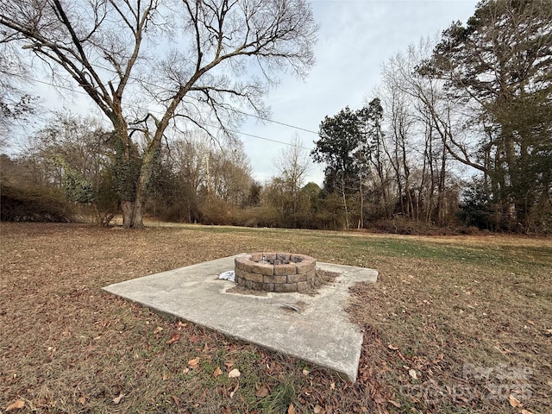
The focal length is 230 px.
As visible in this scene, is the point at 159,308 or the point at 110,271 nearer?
the point at 159,308

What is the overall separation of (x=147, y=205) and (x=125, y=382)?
715 inches

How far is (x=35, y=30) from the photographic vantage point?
6648 millimetres

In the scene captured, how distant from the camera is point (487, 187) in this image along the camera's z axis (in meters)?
11.5

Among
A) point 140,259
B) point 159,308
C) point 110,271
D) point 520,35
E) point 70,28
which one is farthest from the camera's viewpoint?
point 520,35

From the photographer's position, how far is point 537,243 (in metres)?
8.39

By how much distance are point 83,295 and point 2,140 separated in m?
12.7

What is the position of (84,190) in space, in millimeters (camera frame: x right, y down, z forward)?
(-6979, -614, 8578)

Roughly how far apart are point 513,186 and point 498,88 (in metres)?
6.83

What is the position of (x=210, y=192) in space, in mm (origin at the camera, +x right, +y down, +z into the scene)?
(-5212, -1124, 18547)

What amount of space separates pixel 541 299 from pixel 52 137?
17156 mm

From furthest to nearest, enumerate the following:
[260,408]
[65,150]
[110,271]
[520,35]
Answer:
[65,150]
[520,35]
[110,271]
[260,408]

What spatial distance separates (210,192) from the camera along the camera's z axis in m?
18.6

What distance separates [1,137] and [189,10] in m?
9.72

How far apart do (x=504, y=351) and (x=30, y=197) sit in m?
15.4

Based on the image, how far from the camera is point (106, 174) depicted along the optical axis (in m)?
9.05

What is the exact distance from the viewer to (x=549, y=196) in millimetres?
6453

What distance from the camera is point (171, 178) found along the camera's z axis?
11352 millimetres

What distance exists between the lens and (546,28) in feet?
28.2

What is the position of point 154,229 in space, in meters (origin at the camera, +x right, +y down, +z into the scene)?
(-4.95, 0.93, 9.59)

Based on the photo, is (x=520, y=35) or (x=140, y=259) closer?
(x=140, y=259)

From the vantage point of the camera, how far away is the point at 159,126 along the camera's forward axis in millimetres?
9195

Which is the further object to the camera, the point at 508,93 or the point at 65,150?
the point at 65,150
